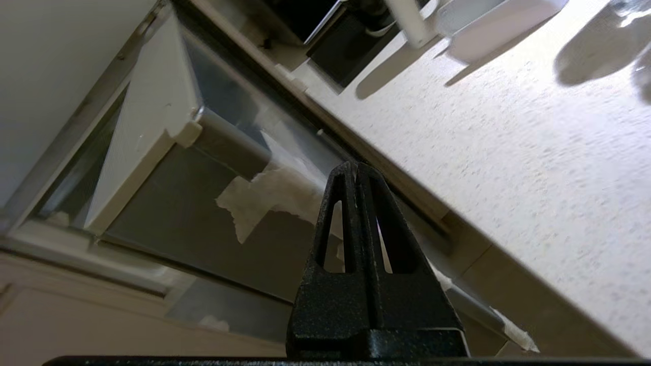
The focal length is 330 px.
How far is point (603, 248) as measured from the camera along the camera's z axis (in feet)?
0.880

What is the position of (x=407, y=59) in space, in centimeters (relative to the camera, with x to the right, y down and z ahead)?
(14.1, -21.7, 57.8)

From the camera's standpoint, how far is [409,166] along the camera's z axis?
45.4cm

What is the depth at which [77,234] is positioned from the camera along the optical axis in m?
0.756

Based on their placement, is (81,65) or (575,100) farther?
(81,65)

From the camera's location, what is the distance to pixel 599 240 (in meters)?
0.273

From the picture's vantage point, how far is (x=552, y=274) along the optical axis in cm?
28.1

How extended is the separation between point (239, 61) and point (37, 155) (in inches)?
15.91

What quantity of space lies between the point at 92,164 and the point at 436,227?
1.037 m

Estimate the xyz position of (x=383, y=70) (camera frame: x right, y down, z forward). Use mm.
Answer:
(104, -209, 615)

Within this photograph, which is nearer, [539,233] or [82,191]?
[539,233]

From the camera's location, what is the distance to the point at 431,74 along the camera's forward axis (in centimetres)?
51.7

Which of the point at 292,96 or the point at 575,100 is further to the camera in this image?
the point at 292,96

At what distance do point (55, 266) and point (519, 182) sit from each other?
949mm

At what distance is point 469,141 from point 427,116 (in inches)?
3.52

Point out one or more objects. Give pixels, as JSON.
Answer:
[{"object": "clear fridge drawer", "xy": [194, 213]}, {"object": "torn whitish tape scrap", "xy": [264, 195]}]

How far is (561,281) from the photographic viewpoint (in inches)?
10.81

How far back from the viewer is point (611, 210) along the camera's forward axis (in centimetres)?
27.7
